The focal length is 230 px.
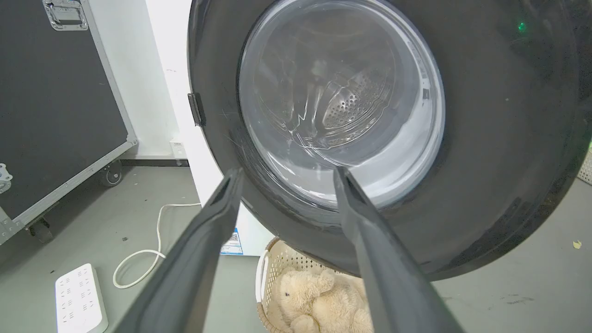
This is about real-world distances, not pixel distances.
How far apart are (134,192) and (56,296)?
1.679ft

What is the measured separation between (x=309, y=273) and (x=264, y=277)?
0.094 m

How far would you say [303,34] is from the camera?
39.0 centimetres

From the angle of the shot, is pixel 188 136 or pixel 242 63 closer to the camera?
pixel 242 63

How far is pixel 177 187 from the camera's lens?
1024mm

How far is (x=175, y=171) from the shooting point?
1154 mm

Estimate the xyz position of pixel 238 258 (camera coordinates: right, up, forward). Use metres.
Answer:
(-0.166, -0.292, 0.674)

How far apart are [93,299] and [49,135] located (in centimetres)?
57.4

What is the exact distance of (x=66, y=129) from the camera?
788 millimetres

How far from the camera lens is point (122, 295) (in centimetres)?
59.0

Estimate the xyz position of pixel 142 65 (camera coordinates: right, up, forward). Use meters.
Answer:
(-0.648, 0.404, 0.949)

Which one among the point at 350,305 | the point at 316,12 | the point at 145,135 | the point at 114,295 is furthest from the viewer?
the point at 145,135

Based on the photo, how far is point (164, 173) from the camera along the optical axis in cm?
114.5

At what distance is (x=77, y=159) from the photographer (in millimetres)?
836

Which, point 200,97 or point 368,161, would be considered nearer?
point 200,97

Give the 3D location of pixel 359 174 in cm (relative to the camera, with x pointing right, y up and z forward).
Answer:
(13.9, -3.0, 48.8)

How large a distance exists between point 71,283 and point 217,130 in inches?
25.41

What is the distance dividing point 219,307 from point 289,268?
19.8 cm

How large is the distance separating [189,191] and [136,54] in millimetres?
619

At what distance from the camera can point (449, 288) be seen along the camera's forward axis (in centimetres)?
56.9

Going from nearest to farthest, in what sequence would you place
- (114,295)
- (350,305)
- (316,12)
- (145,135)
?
(316,12)
(350,305)
(114,295)
(145,135)

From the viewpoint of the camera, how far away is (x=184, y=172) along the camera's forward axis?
44.80 inches

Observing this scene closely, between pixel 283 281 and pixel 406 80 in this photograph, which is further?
pixel 283 281
